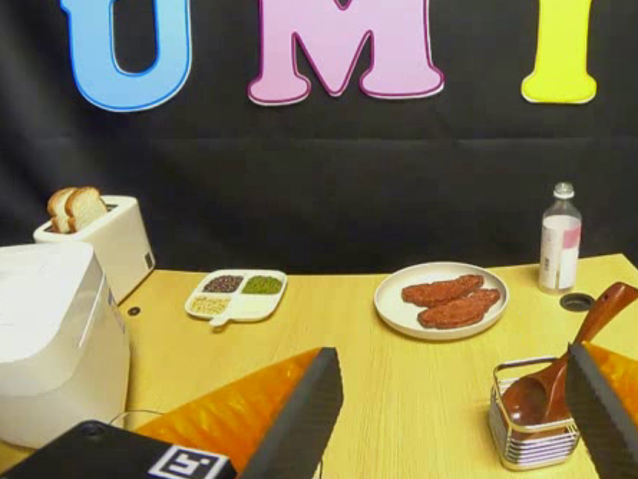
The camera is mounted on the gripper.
Measured in 3D, the distance from the surface at (273, 197) to the surface at (113, 276) is 0.36 metres.
The estimated depth of the surface at (453, 445) from the camera is 0.43 metres.
The depth at the surface at (69, 204) is 0.72 metres.
